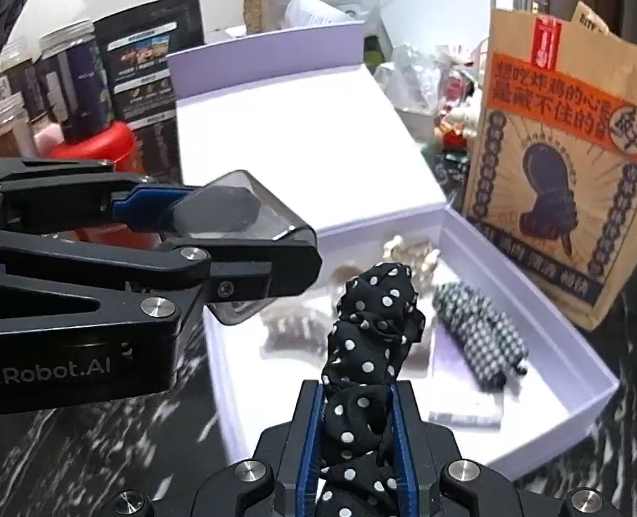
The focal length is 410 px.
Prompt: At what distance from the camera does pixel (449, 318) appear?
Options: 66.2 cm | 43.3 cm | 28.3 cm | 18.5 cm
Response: 28.3 cm

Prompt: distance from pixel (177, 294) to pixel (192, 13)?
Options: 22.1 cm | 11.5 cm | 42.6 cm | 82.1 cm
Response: 42.6 cm

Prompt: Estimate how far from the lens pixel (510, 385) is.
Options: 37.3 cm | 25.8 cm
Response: 25.8 cm

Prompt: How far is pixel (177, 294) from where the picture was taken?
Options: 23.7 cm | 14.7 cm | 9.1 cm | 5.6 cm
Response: 9.1 cm

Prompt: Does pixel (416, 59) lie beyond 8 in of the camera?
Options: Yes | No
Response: Yes

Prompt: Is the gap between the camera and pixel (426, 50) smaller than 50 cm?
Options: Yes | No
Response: No

